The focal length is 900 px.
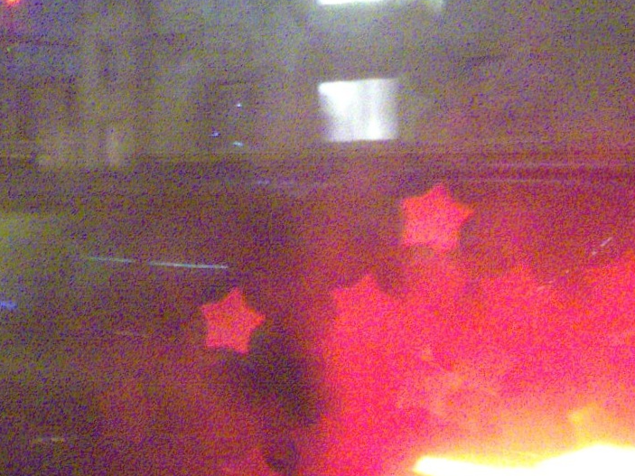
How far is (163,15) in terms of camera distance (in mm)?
22182

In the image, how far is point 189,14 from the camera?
71.4 ft

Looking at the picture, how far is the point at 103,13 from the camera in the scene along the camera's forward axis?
3208 cm

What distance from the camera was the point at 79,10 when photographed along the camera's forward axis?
33776 millimetres
